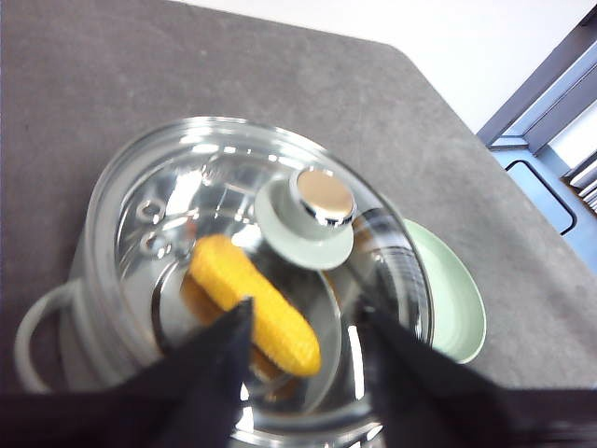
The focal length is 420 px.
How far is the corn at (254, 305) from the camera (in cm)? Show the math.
Actual size ≈ 13.6 cm
Endpoints: (197, 242), (316, 372)
Apparent size = sqrt((316 - 197)^2 + (372 - 242)^2) = 176 px
Distance from the camera = focal length * actual size / apparent size = 420 * 13.6 / 176 = 32.5 cm
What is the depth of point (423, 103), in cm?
92.3
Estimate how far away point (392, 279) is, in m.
0.347
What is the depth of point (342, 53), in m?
0.892
